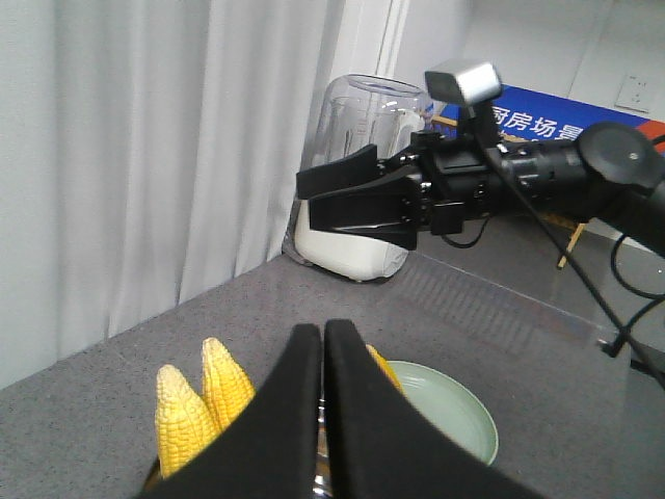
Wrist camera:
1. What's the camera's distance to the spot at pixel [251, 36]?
The camera is 730mm from the spot at pixel [251, 36].
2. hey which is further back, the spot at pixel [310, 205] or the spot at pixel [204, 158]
Probably the spot at pixel [204, 158].
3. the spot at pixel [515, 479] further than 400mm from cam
yes
